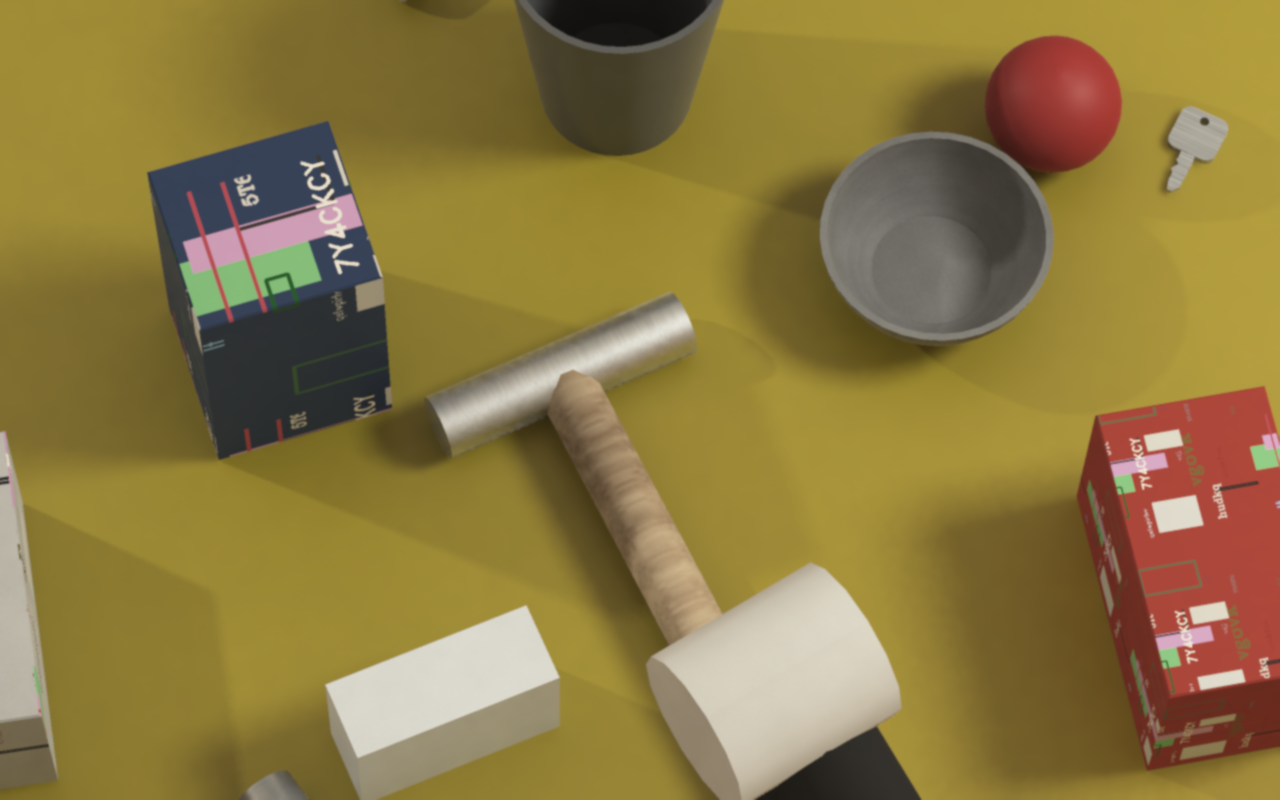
At what distance from the camera does the block at column 444, row 704 appear? Use metres.
Roughly 1.90 m.

I'd like the distance from the camera to the bowl at column 936, row 238. Use metres.
Roughly 2.04 m.

How much distance separates the camera from point column 1176, row 182? Use metres.
Roughly 2.06 m.

For this image, is point column 575, row 333 less than 3.5 m away from the camera?
Yes.

Point column 137, row 451 is how far from the key at column 1194, row 142? Use metres.
Roughly 0.46 m.

So is the hammer at column 595, row 440 further from the camera than 1 m, would you say?
Yes.

Does the gap between the lens and the key at column 1194, row 142 exceed 0.9 m?
Yes.

